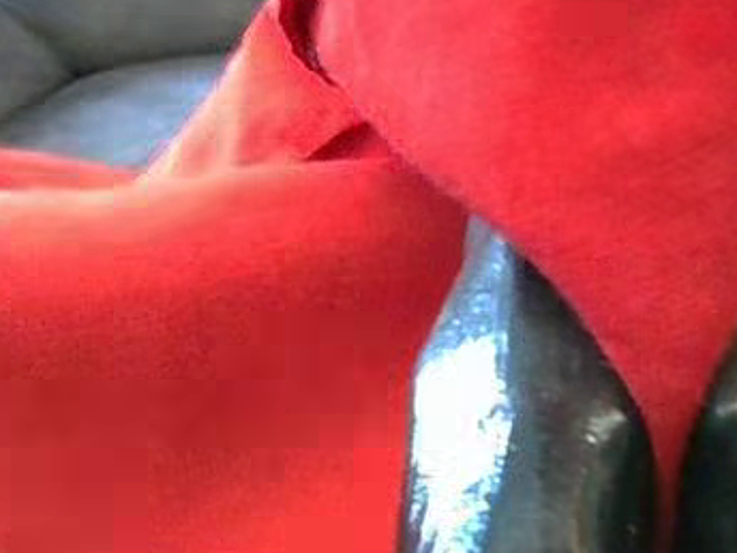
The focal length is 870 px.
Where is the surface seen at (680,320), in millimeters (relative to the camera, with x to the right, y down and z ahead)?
(21, 3, 56)

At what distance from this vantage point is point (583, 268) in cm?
5.7

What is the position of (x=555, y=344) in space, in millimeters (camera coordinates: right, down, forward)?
(12, 4, 56)

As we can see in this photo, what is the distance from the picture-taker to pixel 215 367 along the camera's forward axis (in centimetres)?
9.5

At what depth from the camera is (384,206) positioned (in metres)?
0.093

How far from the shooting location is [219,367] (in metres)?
0.095

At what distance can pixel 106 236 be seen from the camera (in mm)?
98

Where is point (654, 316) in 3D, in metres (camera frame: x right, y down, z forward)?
(0.019, 0.003, 0.056)

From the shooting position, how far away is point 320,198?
0.311ft

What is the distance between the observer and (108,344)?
3.73 inches

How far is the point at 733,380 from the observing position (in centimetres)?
5.5

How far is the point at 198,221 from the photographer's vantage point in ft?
0.319
